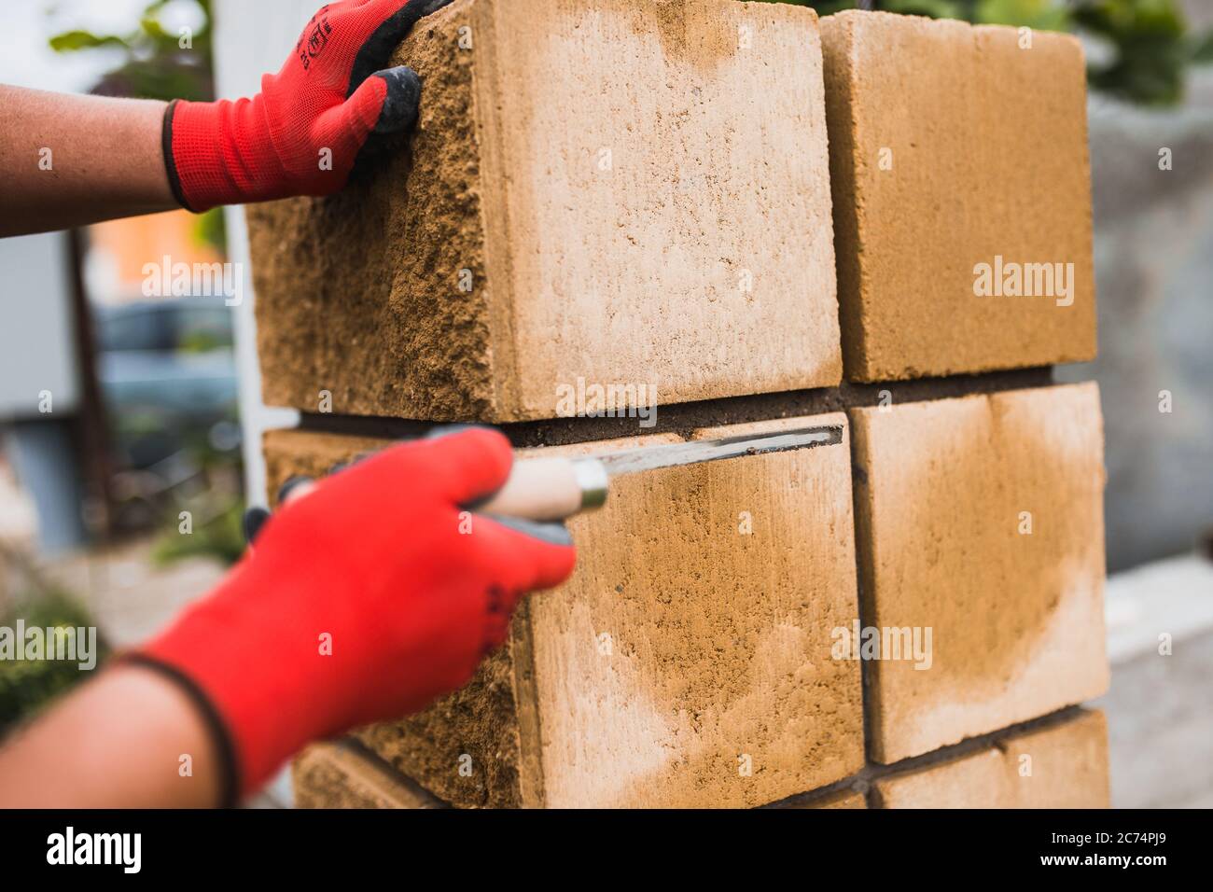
The width of the trowel at x=593, y=476 is 2 cm.
Measured across, the wooden trowel handle comes to 3 cm.
Width-wise, the red glove at x=359, y=604 comes in at 10 cm.
For the tan brick at x=665, y=647, the width is 21 cm.
